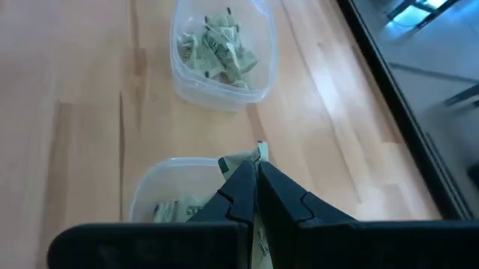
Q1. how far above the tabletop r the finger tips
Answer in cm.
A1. approx. 9.7 cm

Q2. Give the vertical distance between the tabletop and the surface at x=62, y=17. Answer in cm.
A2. approx. 0.0 cm

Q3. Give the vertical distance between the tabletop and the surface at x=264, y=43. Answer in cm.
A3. approx. 2.7 cm

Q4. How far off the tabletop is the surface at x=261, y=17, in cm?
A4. approx. 3.5 cm

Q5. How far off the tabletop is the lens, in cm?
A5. approx. 19.0 cm

